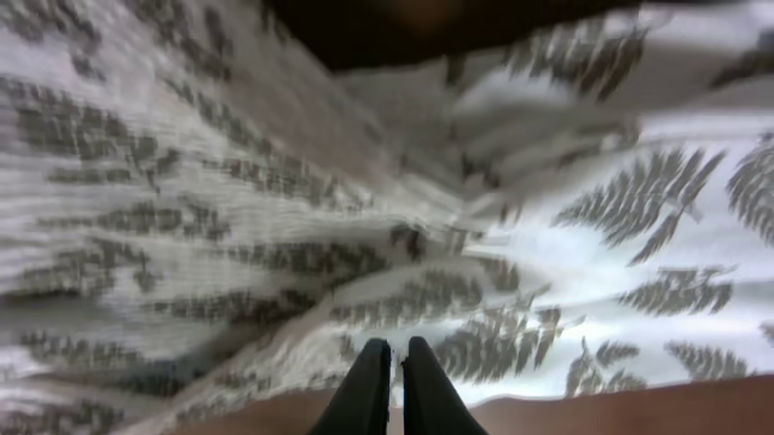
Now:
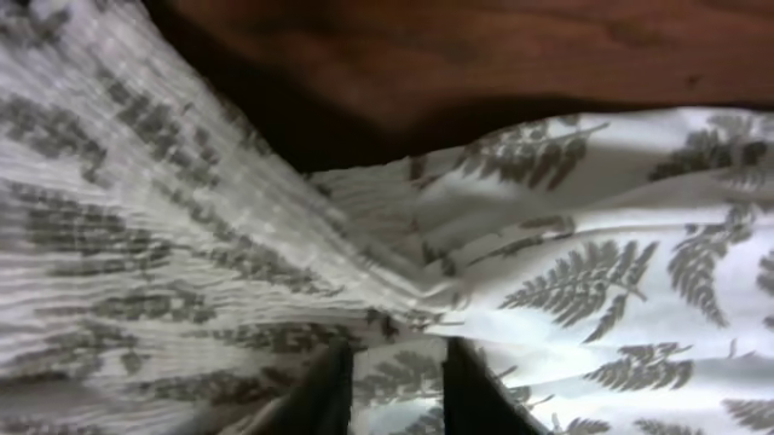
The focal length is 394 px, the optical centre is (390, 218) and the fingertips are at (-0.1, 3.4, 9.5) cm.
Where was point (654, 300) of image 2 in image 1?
[708, 220]
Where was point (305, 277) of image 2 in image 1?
[328, 192]
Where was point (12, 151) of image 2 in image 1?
out of view
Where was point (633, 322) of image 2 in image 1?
[682, 243]
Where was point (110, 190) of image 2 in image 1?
[108, 83]
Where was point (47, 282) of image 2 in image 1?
[48, 189]
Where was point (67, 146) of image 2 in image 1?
[52, 29]
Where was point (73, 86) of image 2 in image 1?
out of view
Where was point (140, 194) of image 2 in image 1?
[143, 89]
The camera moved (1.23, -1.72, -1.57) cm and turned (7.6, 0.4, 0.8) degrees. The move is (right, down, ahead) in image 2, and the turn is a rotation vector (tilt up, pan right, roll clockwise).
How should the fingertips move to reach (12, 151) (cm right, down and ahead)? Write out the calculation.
Same point in image 1: out of view, so can't triangulate
Depth by eye ~ 15.5 cm
Right of the camera ~ -15.1 cm
Down from the camera ~ -2.7 cm
Offset = (right, down, depth) - fingertips = (-15.1, -2.7, 15.5) - (-0.1, 3.4, 9.5) = (-15.0, -6.1, 6.0) cm
Would closing now pinch that exact spot? no
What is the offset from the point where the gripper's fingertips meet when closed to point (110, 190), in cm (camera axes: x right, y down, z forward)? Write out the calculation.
Same point in image 1: (108, 83)
Lens distortion: small
Corrected for the turn = (108, 83) rotated by (-7.6, -0.4, -0.8) degrees = (112, 142)
Disparity in y = 142 - 190 = -48 px
Pixels from centre = 142 - 218 = -76 px
Depth = (focal length * move down - pixels from centre * move ahead) / disparity = (394 * (-1.72) - (-76) * (-1.57)) / (-48) = (-677.68 - 119.32) / (-48) = -797 / (-48) = 16.6 cm
Right of the camera ~ -12.0 cm
Down from the camera ~ -1.2 cm
Offset = (right, down, depth) - fingertips = (-12.0, -1.2, 16.6) - (-0.1, 3.4, 9.5) = (-11.9, -4.6, 7.1) cm
Would closing now pinch that exact spot? no
